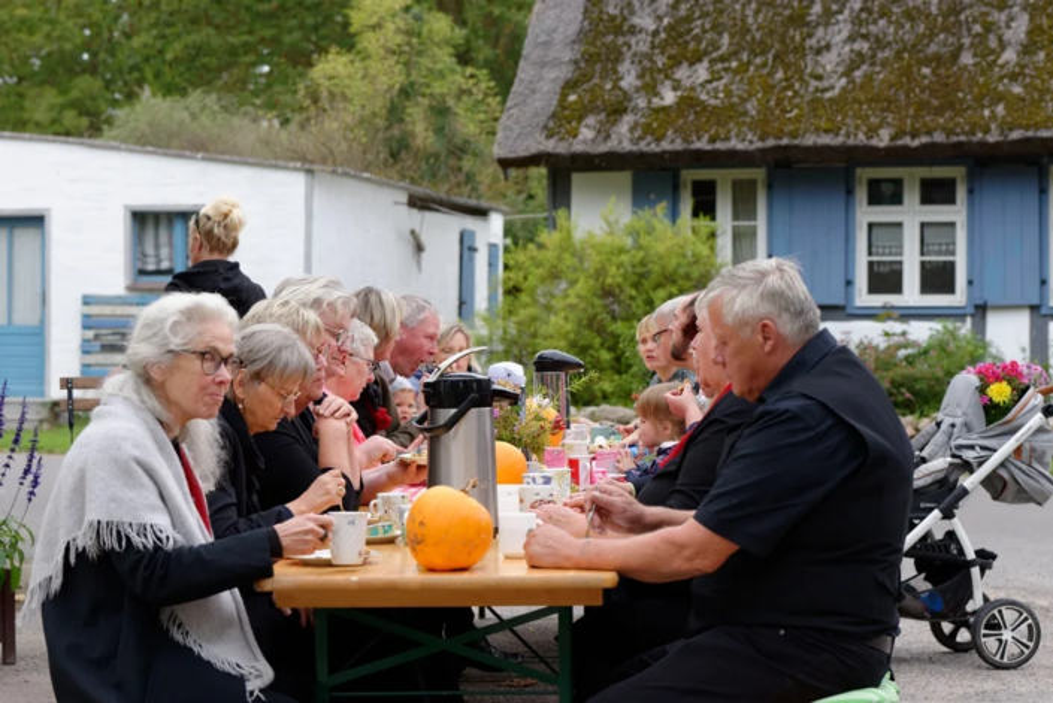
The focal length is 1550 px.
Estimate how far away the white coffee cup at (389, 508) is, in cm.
462.5
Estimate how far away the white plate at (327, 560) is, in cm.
387.7
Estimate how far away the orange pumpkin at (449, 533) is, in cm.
374.0
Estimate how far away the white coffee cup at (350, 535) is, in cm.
382.0
